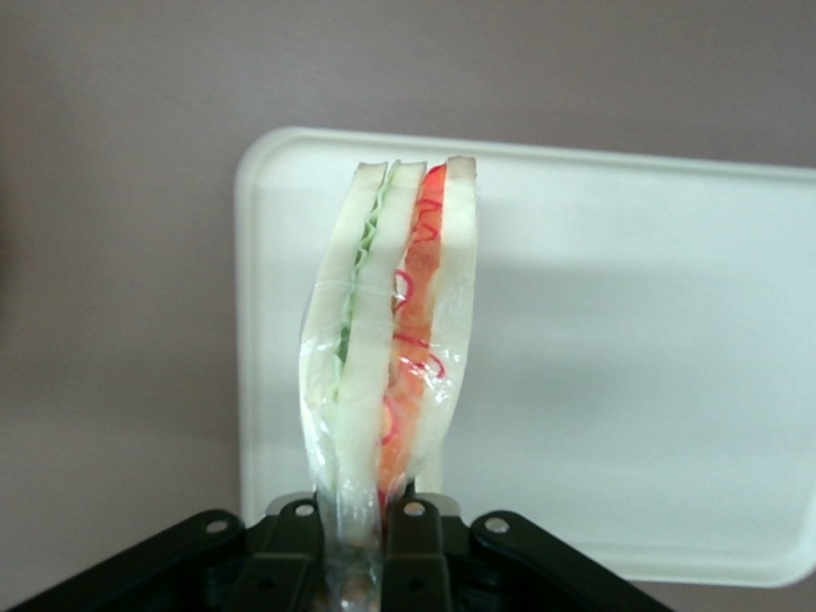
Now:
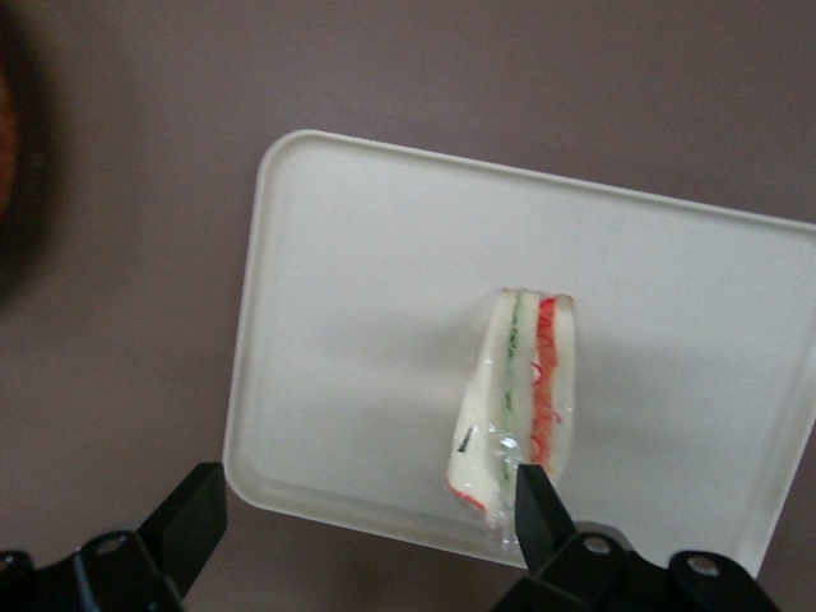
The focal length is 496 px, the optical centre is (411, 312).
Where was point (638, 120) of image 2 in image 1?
[679, 77]
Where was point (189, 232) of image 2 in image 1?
[165, 268]
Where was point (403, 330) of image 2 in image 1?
hidden
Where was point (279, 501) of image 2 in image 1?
hidden
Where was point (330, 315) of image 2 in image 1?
hidden
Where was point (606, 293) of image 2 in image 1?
[654, 278]
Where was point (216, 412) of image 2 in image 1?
[229, 464]
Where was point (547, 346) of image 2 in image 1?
moved
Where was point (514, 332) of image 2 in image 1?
moved
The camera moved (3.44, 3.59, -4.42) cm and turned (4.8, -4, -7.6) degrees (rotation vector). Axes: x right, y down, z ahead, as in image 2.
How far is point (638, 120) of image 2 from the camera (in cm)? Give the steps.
Same point in image 1: (679, 77)
Lens distortion: small
Without the rotation = (679, 77) rotated by (-4.8, 4, 7.6) degrees = (742, 157)
Parallax in x = 742 − 638 = 104 px
Pixels from centre = 742 − 411 = 331 px
Depth = (focal length × move right − pixels from centre × move ahead) ÷ parallax = (496 × 3.44 − 331 × (-4.42)) ÷ 104 = (1706.24 − (-1463.02)) ÷ 104 = 3169.26 ÷ 104 = 30.5 cm
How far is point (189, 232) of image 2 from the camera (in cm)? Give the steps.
Same point in image 1: (165, 268)
Lens distortion: small
Without the rotation = (165, 268) rotated by (-4.8, 4, 7.6) degrees = (213, 282)
Parallax in y = 282 − 232 = 50 px
Pixels from centre = 282 − 312 = -30 px
Depth = (focal length × move down − pixels from centre × move ahead) ÷ parallax = (496 × 3.59 − (-30) × (-4.42)) ÷ 50 = (1780.64 − 132.6) ÷ 50 = 1648.04 ÷ 50 = 33.0 cm
